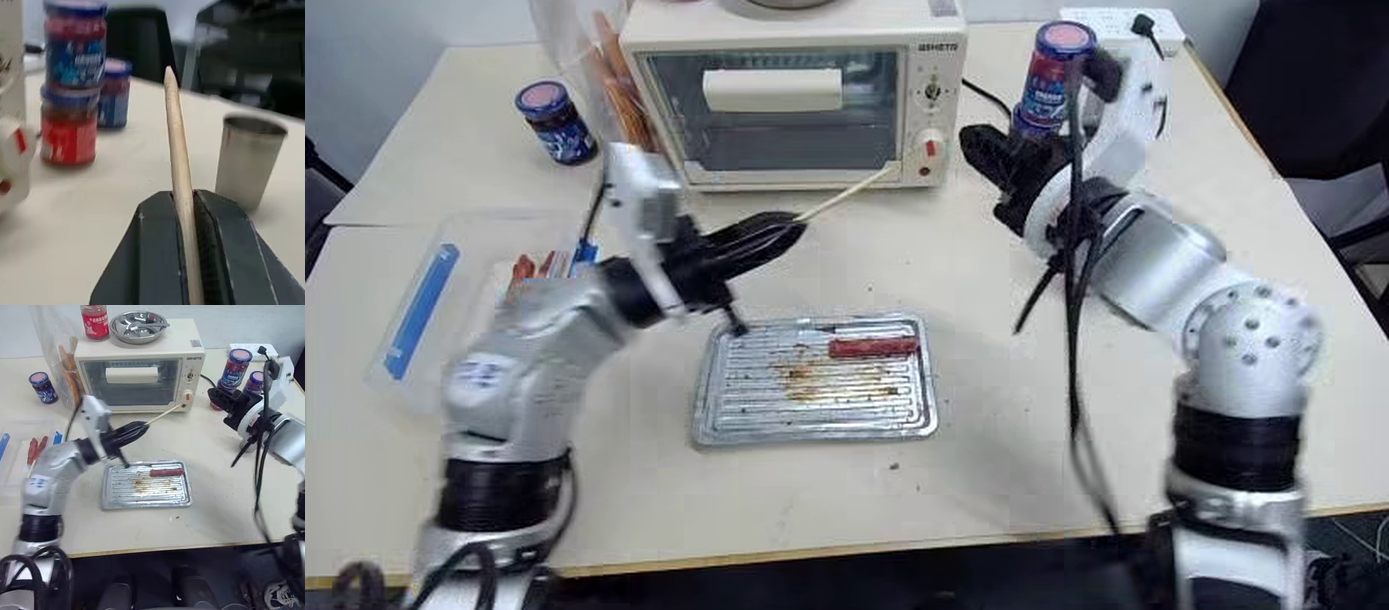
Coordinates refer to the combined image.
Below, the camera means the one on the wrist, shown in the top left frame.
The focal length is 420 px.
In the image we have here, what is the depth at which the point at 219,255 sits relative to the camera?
69 millimetres

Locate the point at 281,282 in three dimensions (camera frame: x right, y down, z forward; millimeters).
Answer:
(20, 21, 65)

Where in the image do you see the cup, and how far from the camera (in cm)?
[250, 162], 38.7 cm

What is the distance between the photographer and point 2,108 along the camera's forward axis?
0.935 feet

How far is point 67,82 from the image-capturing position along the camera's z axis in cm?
40.3

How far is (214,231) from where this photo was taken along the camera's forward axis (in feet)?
0.24

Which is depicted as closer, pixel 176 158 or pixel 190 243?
pixel 190 243

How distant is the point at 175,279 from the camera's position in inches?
2.53

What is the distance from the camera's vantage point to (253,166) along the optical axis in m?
0.39

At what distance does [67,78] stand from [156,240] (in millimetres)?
351

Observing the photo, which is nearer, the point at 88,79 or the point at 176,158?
the point at 176,158

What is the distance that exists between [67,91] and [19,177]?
0.378 feet

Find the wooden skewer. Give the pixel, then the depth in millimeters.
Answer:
(182, 188), 97 millimeters

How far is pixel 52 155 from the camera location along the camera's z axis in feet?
1.43

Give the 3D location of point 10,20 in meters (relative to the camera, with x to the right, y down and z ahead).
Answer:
(-0.088, -0.082, 0.264)

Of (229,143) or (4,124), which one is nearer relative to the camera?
(4,124)

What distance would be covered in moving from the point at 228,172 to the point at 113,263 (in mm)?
341

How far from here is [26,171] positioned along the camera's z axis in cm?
33.1
